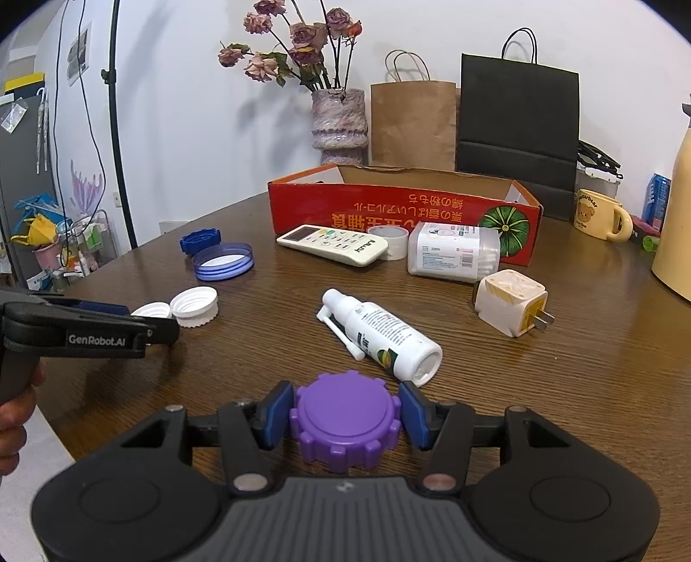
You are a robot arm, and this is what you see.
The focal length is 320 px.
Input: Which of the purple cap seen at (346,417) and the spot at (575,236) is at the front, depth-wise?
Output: purple cap seen at (346,417)
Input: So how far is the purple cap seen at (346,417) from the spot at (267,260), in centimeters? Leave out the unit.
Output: 26
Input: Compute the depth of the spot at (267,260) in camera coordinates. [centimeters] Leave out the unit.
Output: 34
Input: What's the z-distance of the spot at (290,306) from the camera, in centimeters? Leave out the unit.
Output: 26
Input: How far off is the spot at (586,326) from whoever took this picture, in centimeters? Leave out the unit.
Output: 22
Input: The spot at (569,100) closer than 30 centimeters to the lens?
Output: no
